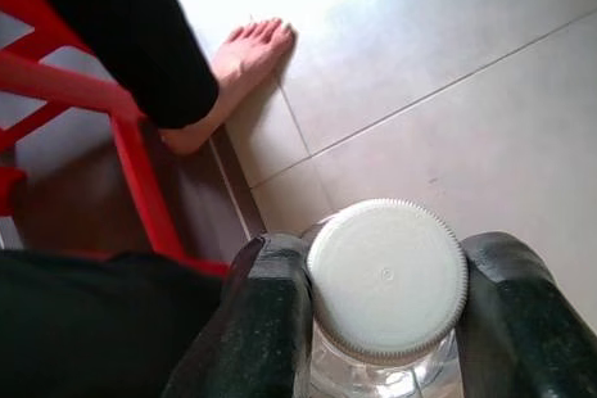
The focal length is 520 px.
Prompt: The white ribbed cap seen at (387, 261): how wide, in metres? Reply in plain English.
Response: The width of the white ribbed cap seen at (387, 261) is 0.026 m.

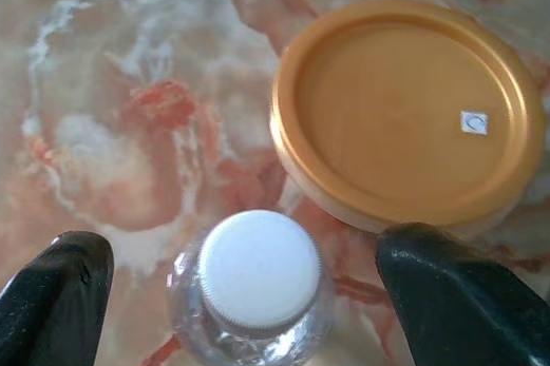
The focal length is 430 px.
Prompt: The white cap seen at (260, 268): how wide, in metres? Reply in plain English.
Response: The width of the white cap seen at (260, 268) is 0.028 m.

